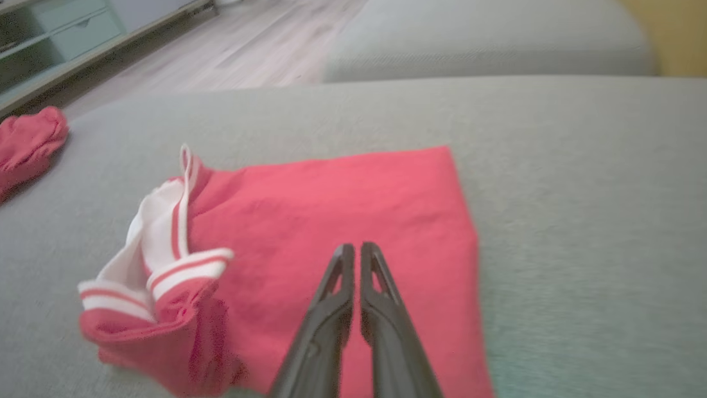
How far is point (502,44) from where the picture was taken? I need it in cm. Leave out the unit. 52.2
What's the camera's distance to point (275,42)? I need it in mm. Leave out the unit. 1938
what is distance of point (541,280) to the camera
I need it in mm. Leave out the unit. 165
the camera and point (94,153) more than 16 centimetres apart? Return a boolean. true
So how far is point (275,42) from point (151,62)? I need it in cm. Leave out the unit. 85.4
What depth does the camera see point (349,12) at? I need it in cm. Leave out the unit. 216.4
